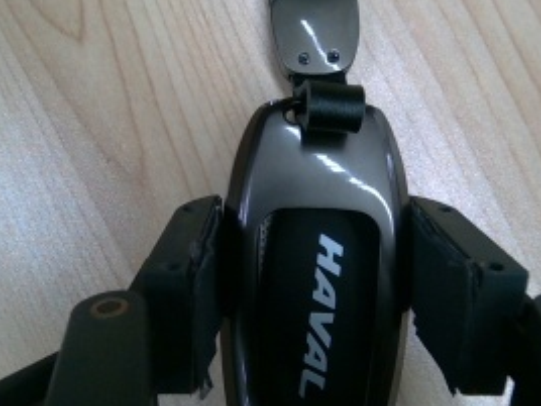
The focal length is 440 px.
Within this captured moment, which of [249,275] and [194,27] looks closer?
[249,275]

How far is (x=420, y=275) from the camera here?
0.081 m

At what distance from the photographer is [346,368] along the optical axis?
8.2cm

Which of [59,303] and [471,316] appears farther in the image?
[59,303]

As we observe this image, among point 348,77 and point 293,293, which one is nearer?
point 293,293

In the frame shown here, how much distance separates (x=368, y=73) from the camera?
109 millimetres

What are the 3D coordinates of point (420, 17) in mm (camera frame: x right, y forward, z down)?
(38, 109, -47)

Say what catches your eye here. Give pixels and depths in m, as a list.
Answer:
- dark glossy car key fob (313,176): 0.078 m

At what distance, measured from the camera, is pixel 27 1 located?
112 mm

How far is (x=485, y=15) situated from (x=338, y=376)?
94 millimetres

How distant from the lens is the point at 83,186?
0.364 ft

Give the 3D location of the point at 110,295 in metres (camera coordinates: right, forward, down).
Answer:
(-0.025, 0.069, 0.015)

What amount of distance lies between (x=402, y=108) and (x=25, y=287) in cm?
10.5

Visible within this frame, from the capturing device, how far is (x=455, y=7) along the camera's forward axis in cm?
10.9

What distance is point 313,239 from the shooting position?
3.20 inches

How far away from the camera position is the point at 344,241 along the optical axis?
8.0 cm

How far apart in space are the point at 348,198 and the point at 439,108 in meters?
0.048
